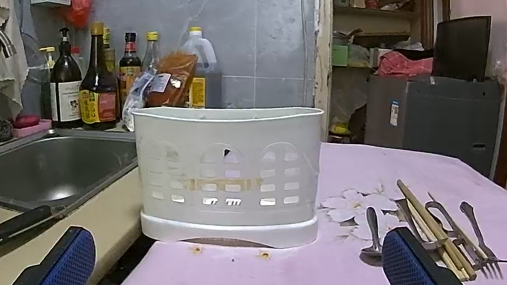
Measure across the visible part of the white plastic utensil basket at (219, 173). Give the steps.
True size ≈ 17.3 cm
Edge pixels: (140, 177), (316, 177)
Size in the image = 316 − 140 = 176 px
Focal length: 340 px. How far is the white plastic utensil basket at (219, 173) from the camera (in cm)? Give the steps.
Depth = focal length × true size ÷ size in the image = 340 × 17.3 ÷ 176 = 33.4 cm
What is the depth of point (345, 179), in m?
0.489
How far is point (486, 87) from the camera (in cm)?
112.5
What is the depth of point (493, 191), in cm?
41.1
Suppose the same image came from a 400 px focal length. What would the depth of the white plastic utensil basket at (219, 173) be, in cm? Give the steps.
Depth = focal length × true size ÷ size in the image = 400 × 17.3 ÷ 176 = 39.3 cm
